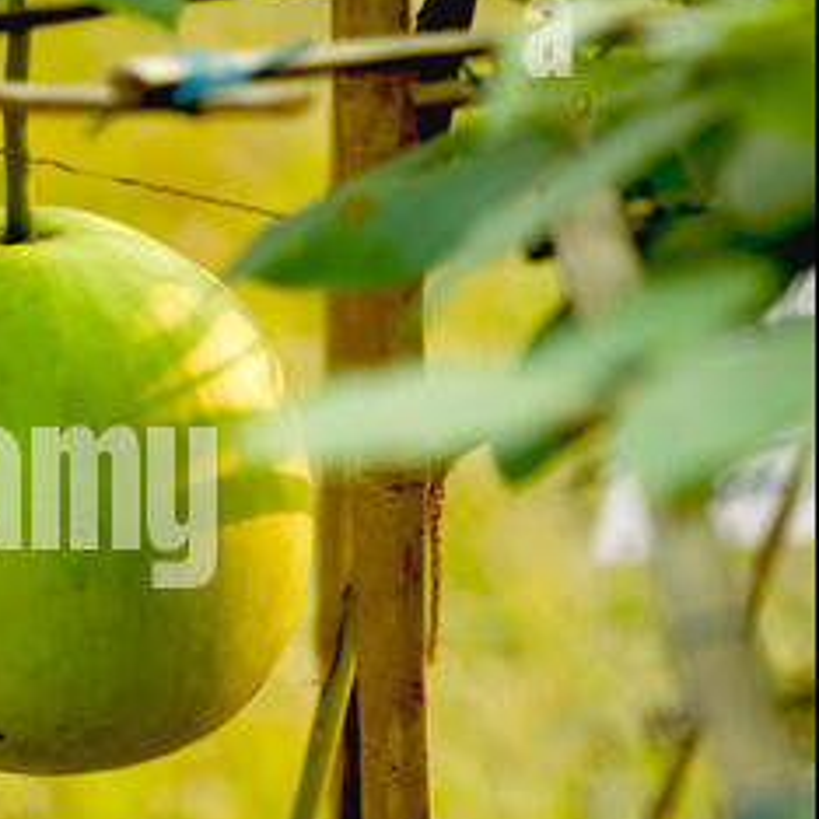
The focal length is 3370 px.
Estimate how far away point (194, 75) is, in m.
0.938
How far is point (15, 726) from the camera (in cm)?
123.9
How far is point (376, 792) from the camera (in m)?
1.238
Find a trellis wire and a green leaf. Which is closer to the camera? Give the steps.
Trellis wire: pixel (47, 162), depth ≈ 122.6 cm
Green leaf: pixel (505, 390), depth ≈ 76.9 cm
Depths: 76.9 < 122.6
Answer: green leaf
